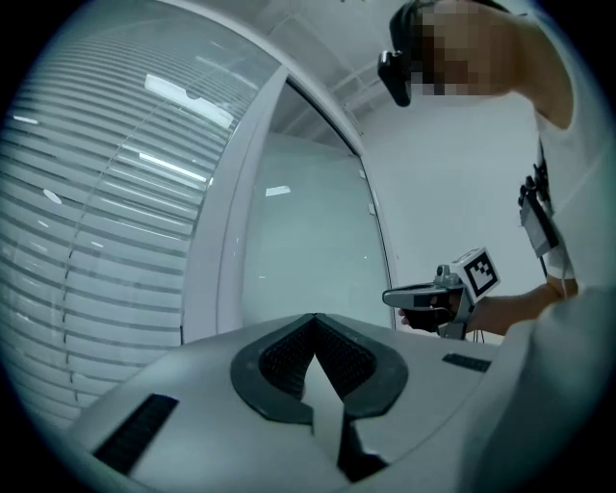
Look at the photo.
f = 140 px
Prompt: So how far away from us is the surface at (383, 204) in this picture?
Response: I'd say 123.5 cm.

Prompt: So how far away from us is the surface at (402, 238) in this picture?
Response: I'd say 106.4 cm.

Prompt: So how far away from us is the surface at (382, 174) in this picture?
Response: I'd say 129.1 cm.

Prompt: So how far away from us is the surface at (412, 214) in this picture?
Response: I'd say 104.2 cm.

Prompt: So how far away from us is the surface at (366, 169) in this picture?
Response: I'd say 119.2 cm.

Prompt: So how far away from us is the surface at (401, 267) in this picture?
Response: I'd say 102.5 cm.

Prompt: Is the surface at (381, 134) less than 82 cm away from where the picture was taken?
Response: no

